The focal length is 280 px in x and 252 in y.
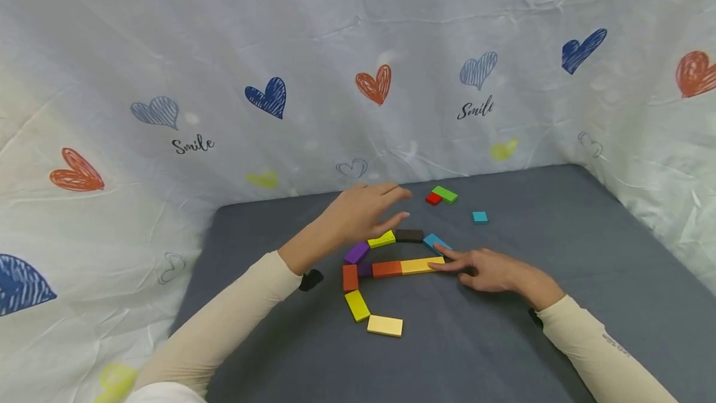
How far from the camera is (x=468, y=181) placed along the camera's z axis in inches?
30.00

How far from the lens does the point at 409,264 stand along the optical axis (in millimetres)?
584

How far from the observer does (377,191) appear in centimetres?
44.8

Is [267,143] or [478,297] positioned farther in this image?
[267,143]

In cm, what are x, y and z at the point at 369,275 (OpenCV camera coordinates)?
(2.3, 16.8, 58.1)

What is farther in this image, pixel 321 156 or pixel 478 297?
pixel 321 156

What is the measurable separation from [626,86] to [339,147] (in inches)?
22.53

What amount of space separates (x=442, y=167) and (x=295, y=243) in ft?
1.588

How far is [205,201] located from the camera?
0.727 metres

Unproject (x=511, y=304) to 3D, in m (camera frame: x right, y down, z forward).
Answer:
(0.276, 0.205, 0.501)

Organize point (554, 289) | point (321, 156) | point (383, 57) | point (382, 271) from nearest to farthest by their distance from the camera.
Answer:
point (554, 289), point (383, 57), point (382, 271), point (321, 156)

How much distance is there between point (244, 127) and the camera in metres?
0.581

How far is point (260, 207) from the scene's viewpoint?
0.850 meters

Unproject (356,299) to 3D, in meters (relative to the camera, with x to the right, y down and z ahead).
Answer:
(-0.003, 0.210, 0.547)

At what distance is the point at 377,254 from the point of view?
0.611 meters

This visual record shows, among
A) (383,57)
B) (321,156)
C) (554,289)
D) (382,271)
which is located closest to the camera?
(554,289)

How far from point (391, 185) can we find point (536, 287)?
27.9 cm

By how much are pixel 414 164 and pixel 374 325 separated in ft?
1.392

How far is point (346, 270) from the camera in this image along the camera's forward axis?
591 mm

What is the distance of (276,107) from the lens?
1.779 feet

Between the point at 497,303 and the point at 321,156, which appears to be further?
the point at 321,156

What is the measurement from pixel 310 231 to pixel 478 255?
1.011 feet

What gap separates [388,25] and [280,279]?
46.6cm
